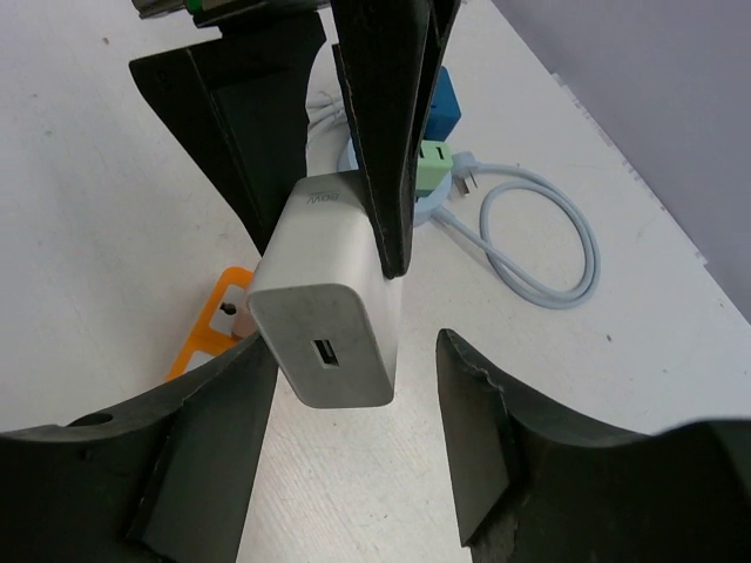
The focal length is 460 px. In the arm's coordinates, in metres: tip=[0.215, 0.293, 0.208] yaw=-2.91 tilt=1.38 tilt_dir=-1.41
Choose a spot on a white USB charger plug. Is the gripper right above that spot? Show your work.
White USB charger plug: at (324, 305)
Spot straight below the gripper: (356, 339)
Gap right in the picture ~ -0.020 m
Gap up in the picture ~ -0.005 m (measured in the arm's xy plane; from this camera angle, the point appears above the landing spot)
Picture right, in the arm's axes = (cos(yaw), sin(yaw)) = (cos(-2.91), sin(-2.91)) = (-0.973, -0.230)
Picture up, in the arm's axes = (-sin(yaw), cos(yaw)) = (0.230, -0.973)
Move = gap right * picture right + gap up * picture up = -0.020 * (-0.973, -0.230) + (-0.005) * (0.230, -0.973) = (0.018, 0.009) m
New position = tip + move = (0.215, 0.293) + (0.018, 0.009) = (0.233, 0.302) m
Length of the move = sqrt(0.018**2 + 0.009**2) = 0.02012 m
Lined up (within 0.02 m)? 0.02012 >= 0.02, so no
